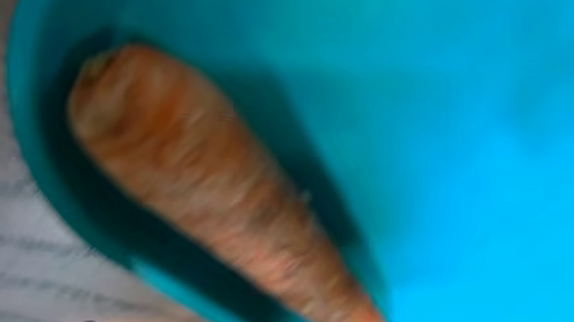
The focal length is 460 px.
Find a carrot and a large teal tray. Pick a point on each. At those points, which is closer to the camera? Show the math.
Carrot: pixel (161, 133), depth ~ 8.1 cm
Large teal tray: pixel (501, 85), depth ~ 12.7 cm
Depths: 8.1 < 12.7
Closer to the camera: carrot
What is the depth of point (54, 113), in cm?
8.7
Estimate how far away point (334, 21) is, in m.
0.107
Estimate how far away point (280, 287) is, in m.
0.115
